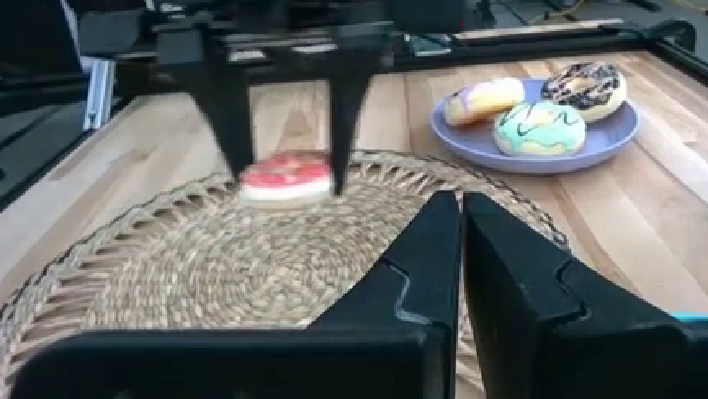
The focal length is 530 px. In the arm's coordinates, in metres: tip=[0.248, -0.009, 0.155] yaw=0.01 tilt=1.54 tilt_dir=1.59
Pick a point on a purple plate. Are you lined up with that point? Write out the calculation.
Purple plate: at (610, 133)
Spot straight below the gripper: below the image
Offset right in the image ≈ 0.153 m
Offset up in the image ≈ 0.368 m
Image right, in the arm's axes = (cos(yaw), sin(yaw)) = (cos(0.01), sin(0.01)) = (1.000, 0.010)
Image up, in the arm's axes = (-sin(yaw), cos(yaw)) = (-0.010, 1.000)
Move = offset right * image right + offset up * image up = 0.153 * (1.000, 0.010) + 0.368 * (-0.010, 1.000) = (0.149, 0.370) m
Target = tip + move = (0.248, -0.009) + (0.149, 0.370) = (0.397, 0.361) m
Length of the move = sqrt(0.149^2 + 0.370^2) = 0.399 m
Lined up (within 0.02 m)? 0.399 >= 0.02, so no
